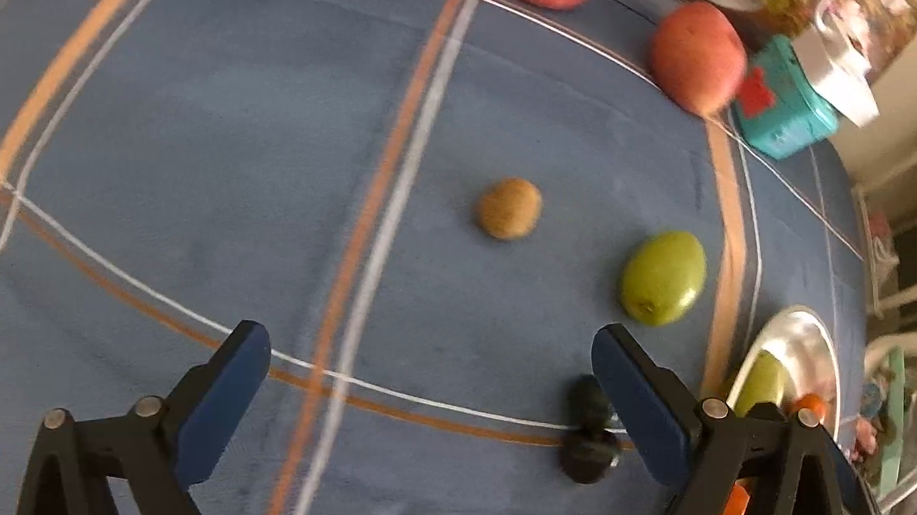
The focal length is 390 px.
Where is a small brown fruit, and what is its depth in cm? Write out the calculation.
Position in the image: (510, 206)
Edge pixels: (499, 238), (519, 178)
Apparent size = √((519 - 499)² + (238 - 178)²) = 63 px
Physical size ≈ 2.5 cm
Depth = focal length × physical size / apparent size = 390 × 2.5 / 63 = 15.5 cm
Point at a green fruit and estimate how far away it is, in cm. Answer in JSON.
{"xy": [665, 274], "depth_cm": 14.2}
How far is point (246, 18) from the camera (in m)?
0.17
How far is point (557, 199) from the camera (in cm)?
17.3
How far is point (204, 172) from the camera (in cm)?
14.5
